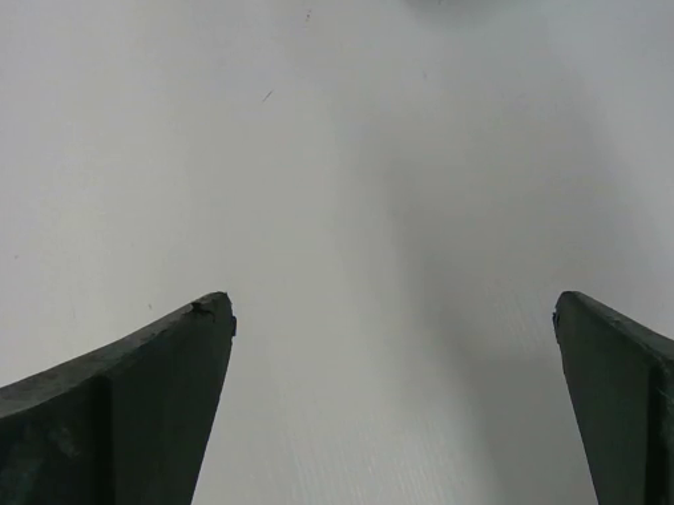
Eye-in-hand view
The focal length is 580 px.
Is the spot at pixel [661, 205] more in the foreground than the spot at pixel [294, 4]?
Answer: yes
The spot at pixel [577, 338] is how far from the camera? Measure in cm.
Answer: 13.0 cm
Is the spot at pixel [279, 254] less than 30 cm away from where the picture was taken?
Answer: no
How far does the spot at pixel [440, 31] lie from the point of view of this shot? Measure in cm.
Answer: 35.9 cm
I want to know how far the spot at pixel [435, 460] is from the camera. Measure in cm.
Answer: 32.0 cm
